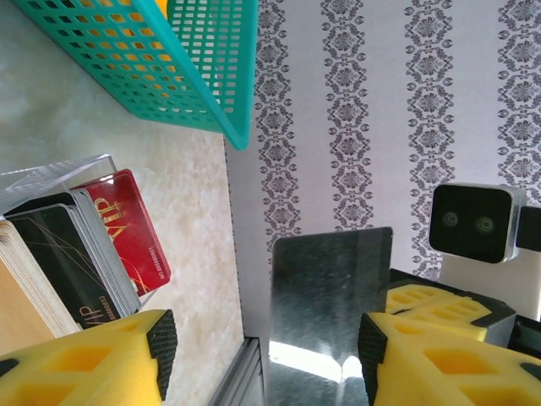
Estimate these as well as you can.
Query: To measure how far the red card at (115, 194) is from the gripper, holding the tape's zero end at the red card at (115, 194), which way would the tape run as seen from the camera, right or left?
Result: right
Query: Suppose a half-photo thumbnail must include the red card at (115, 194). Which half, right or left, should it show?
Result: left
